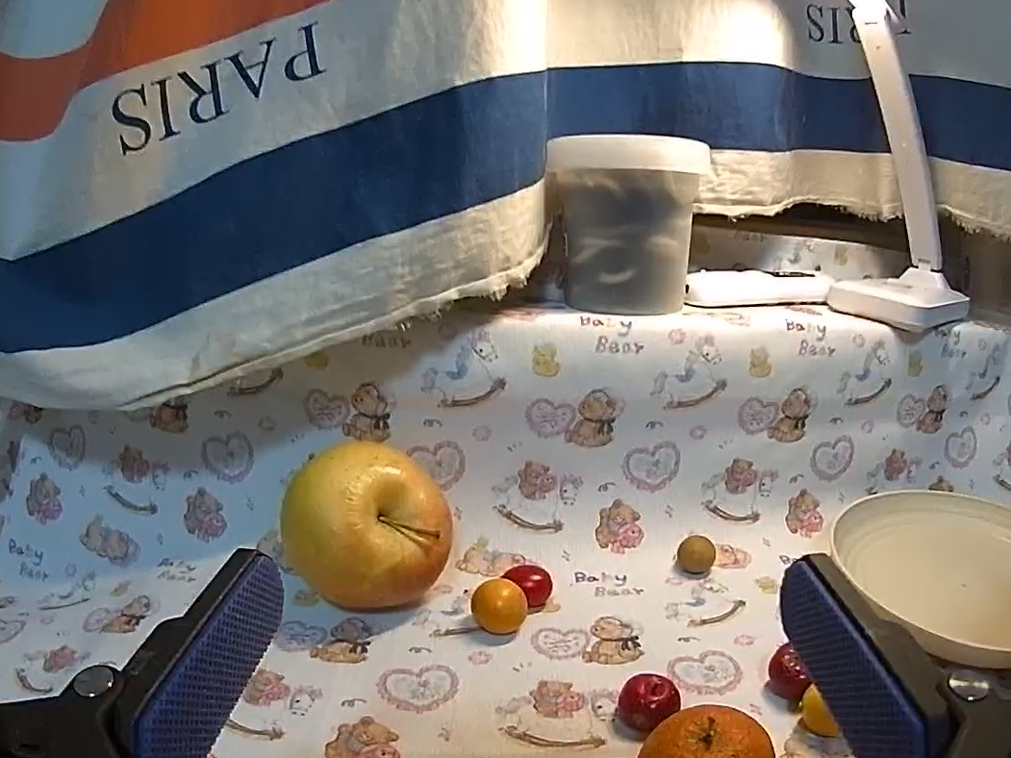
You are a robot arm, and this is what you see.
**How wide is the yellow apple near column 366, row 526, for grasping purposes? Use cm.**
approx. 8.9 cm

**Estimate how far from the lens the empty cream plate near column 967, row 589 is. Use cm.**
approx. 27.1 cm

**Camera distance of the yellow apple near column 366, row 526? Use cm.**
approx. 26.8 cm

